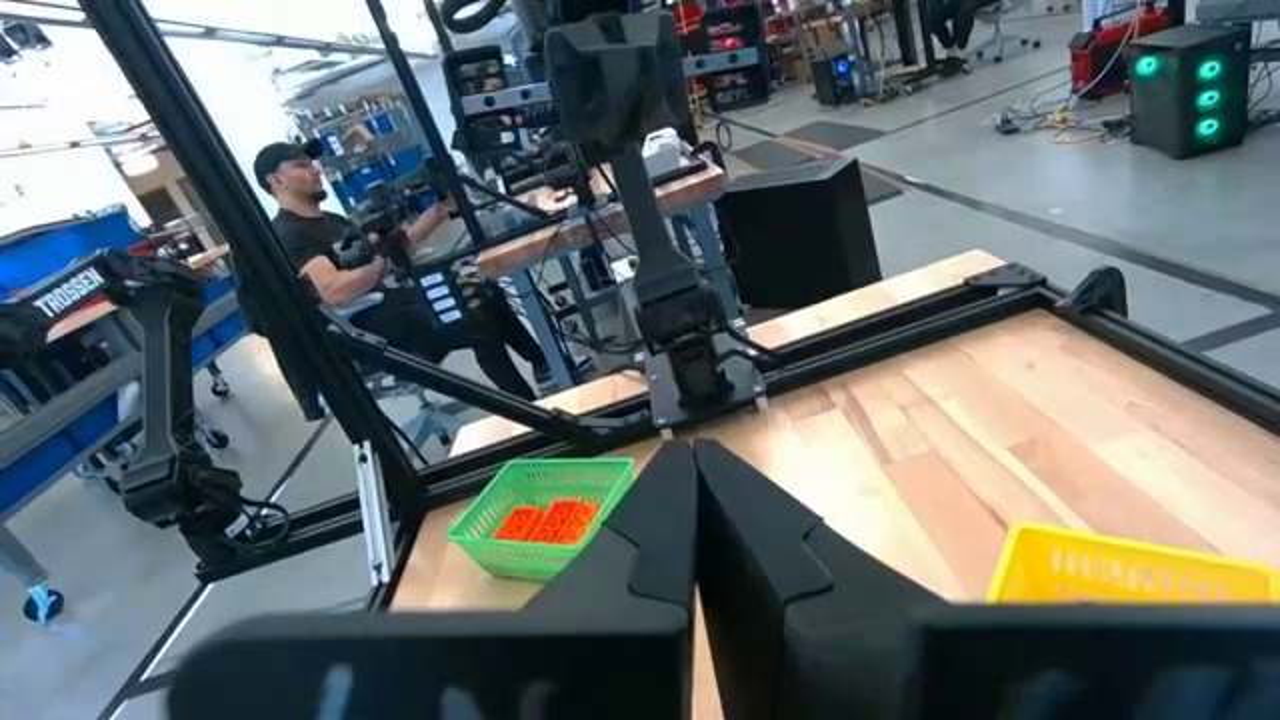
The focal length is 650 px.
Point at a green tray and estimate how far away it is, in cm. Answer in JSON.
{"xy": [531, 563], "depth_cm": 54.6}
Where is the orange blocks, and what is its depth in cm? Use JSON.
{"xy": [545, 521], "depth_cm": 60.9}
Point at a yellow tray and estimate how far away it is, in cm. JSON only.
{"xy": [1131, 567], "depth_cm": 34.0}
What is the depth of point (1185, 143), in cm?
281.4
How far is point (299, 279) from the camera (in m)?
0.628
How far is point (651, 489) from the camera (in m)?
0.083
